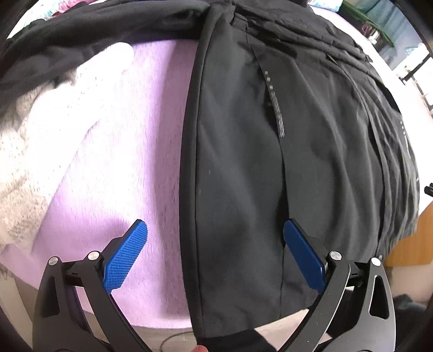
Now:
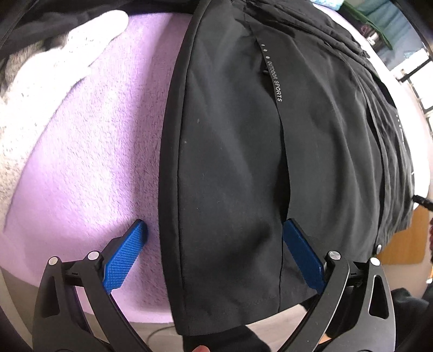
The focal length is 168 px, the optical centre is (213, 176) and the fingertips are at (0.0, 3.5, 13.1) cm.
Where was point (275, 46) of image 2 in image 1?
[278, 73]
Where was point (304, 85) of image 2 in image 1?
[305, 114]
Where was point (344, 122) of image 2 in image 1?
[344, 145]
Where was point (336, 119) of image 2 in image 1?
[336, 147]
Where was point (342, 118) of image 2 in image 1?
[342, 141]
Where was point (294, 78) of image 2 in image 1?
[296, 108]
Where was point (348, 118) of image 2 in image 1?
[349, 139]
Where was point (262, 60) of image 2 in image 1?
[266, 91]
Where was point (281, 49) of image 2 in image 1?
[284, 76]
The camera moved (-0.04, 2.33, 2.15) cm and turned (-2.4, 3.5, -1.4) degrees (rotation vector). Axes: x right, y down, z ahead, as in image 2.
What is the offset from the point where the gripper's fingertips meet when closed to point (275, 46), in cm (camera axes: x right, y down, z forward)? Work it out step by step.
Same point in image 1: (278, 73)
Lens distortion: too large to triangulate
Depth by eye: about 14.9 cm
Right of the camera: about 7.7 cm
Down from the camera: about -15.8 cm
Offset = (right, down, depth) - fingertips = (7.7, -15.8, 14.9) - (0.0, 3.5, 13.1) = (7.7, -19.3, 1.8) cm
Between the fingers? no
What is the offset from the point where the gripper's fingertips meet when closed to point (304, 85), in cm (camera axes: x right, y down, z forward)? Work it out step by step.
Same point in image 1: (305, 114)
Lens distortion: too large to triangulate
Depth by eye: about 14.1 cm
Right of the camera: about 9.7 cm
Down from the camera: about -9.8 cm
Offset = (right, down, depth) - fingertips = (9.7, -9.8, 14.1) - (0.0, 3.5, 13.1) = (9.7, -13.3, 1.0) cm
Between the fingers? no
